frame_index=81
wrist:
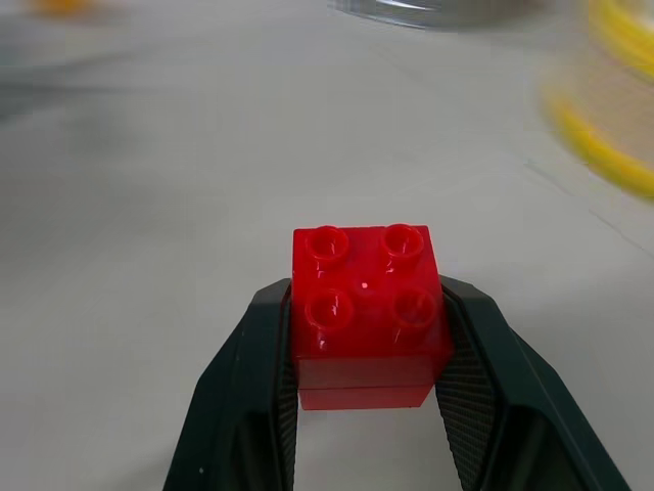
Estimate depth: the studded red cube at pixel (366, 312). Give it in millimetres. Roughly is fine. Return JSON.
{"value_mm": 74}
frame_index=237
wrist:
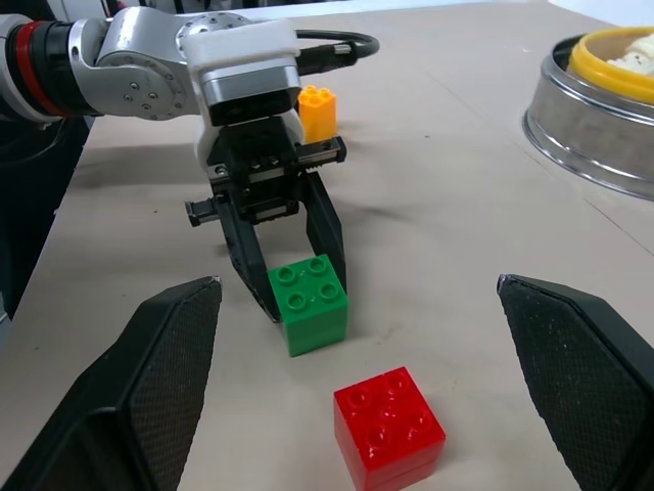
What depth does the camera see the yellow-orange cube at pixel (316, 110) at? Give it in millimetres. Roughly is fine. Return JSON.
{"value_mm": 336}
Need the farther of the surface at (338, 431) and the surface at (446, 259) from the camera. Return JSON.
{"value": "surface at (446, 259)"}
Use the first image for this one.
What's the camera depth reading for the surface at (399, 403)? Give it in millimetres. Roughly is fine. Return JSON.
{"value_mm": 93}
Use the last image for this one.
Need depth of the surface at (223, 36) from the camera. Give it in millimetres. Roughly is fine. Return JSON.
{"value_mm": 164}
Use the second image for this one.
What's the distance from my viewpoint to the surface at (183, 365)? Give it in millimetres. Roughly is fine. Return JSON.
{"value_mm": 75}
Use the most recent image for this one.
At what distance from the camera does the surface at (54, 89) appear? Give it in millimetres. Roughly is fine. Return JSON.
{"value_mm": 252}
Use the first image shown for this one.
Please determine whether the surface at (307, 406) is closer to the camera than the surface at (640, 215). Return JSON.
{"value": true}
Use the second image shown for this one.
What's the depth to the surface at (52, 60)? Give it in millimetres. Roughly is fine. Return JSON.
{"value_mm": 242}
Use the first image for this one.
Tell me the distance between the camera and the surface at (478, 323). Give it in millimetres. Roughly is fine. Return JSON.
{"value_mm": 68}
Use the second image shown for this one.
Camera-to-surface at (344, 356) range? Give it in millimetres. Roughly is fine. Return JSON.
{"value_mm": 202}
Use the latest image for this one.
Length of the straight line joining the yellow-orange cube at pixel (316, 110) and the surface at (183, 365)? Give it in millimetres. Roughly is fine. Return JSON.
{"value_mm": 295}
